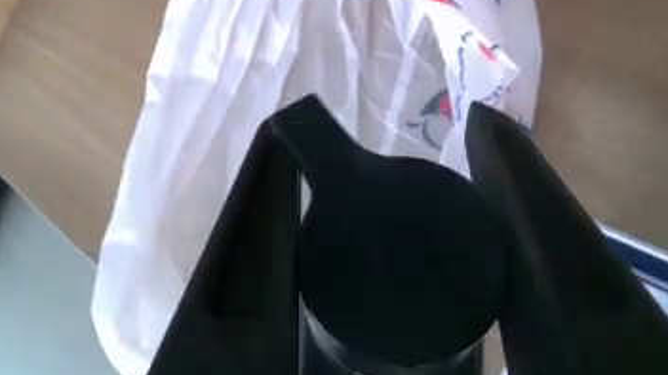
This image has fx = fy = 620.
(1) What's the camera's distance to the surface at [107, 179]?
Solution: 51.9 cm
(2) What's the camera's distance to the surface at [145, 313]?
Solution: 39.6 cm
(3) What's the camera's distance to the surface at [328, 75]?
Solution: 41.5 cm
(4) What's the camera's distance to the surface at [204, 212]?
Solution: 43.0 cm
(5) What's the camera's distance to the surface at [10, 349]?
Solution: 169.6 cm
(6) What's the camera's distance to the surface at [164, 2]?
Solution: 53.6 cm
